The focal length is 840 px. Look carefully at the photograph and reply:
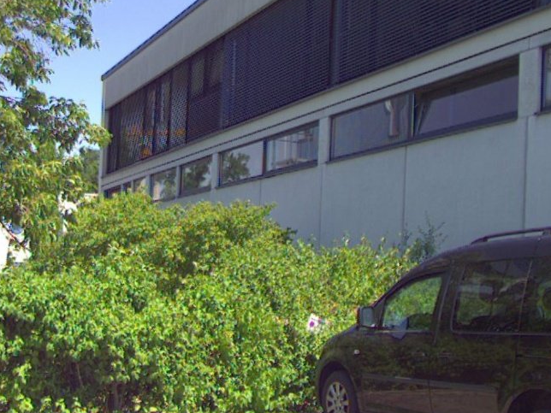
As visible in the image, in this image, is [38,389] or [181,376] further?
[181,376]

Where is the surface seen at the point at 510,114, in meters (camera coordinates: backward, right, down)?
(-13.69, 3.42, -1.30)

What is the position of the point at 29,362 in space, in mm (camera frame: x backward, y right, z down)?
(-8166, -2470, 1513)

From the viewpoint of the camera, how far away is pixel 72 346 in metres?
8.12

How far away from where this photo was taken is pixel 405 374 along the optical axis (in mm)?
7442

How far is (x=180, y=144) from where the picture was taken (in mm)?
25635

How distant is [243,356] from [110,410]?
164 cm

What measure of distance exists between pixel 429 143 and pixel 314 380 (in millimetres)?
7366

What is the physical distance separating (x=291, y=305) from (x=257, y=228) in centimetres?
759

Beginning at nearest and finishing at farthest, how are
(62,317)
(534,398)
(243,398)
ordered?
1. (534,398)
2. (62,317)
3. (243,398)

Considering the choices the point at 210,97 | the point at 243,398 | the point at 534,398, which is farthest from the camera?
the point at 210,97

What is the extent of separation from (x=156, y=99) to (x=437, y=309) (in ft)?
73.9

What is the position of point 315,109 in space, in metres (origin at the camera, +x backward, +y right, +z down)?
(-18.79, 0.77, -2.01)

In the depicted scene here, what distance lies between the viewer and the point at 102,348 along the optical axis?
8.36m

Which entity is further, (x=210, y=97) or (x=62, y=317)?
(x=210, y=97)

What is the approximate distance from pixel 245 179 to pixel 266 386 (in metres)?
12.7

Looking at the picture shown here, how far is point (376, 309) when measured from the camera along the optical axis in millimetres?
8016

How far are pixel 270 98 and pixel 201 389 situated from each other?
12427 millimetres

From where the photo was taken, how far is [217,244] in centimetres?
1604

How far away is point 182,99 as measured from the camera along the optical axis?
2650 cm

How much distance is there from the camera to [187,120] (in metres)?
26.0

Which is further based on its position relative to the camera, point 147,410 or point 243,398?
point 243,398

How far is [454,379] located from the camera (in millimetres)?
6951
